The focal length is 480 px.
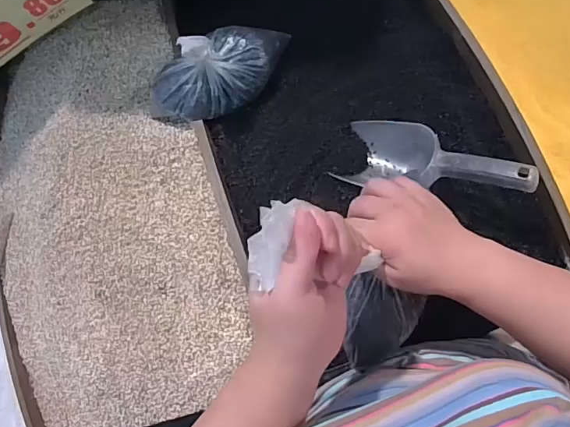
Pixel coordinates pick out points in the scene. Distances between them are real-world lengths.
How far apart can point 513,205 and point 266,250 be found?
0.394 m

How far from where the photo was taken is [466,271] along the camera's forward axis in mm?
363

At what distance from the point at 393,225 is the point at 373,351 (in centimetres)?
12.8

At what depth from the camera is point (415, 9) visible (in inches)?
24.99

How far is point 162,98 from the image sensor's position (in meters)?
0.626

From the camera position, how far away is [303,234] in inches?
11.22

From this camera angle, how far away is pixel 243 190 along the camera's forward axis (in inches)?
24.20

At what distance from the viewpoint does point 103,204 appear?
652mm

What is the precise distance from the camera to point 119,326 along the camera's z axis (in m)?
0.615

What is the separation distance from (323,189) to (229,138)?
0.479 ft

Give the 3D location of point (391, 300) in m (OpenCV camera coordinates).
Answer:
(0.094, 0.077, 0.414)

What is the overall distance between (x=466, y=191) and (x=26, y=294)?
643 mm

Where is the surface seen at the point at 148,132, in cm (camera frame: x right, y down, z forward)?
(-19.7, -11.6, 66.7)

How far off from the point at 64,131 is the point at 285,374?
550 millimetres

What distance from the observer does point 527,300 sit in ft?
1.134

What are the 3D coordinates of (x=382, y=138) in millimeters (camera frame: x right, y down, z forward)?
(128, -100, 623)

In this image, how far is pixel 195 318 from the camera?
0.608 meters
